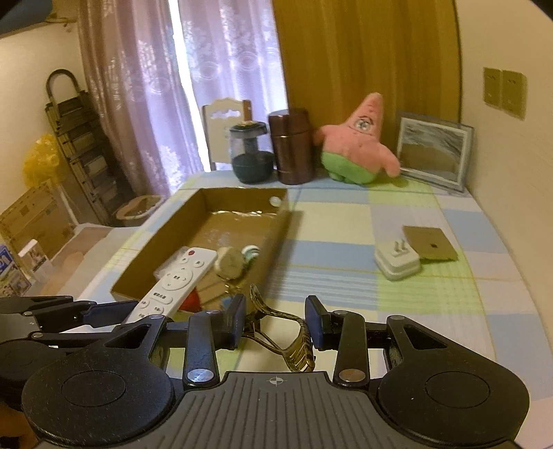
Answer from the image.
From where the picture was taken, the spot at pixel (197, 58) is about 130.1 cm away.
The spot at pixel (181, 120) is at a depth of 157.8 cm.
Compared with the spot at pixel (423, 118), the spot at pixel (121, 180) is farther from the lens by 149.9 cm.
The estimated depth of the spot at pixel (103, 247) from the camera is 105.7 cm.
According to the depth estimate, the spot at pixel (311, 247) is 46.0 cm from the camera.
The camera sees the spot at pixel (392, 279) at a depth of 36.6 cm.
